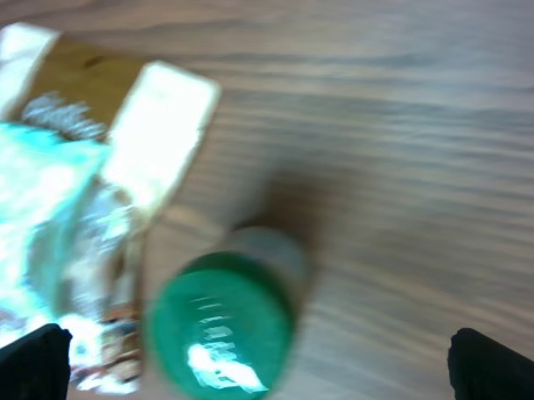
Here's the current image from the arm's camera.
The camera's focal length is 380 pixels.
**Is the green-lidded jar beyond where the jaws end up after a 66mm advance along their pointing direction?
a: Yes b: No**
b

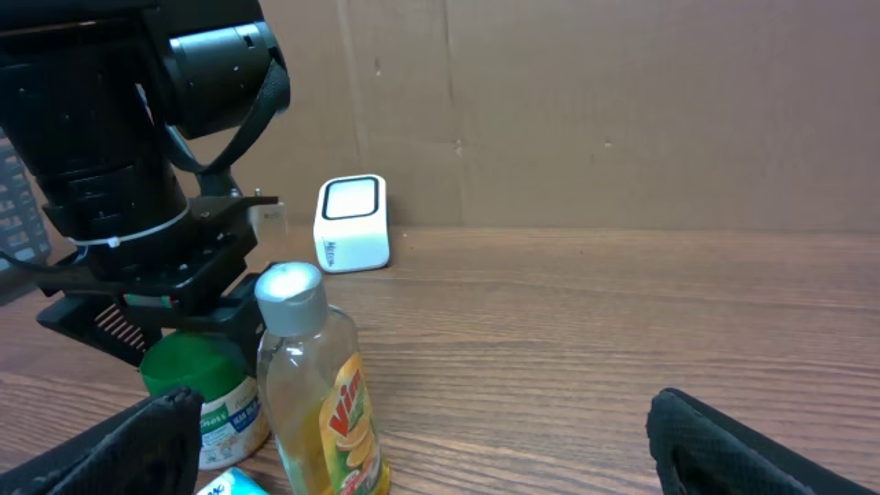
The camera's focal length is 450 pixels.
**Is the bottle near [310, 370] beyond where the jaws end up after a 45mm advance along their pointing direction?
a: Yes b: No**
a

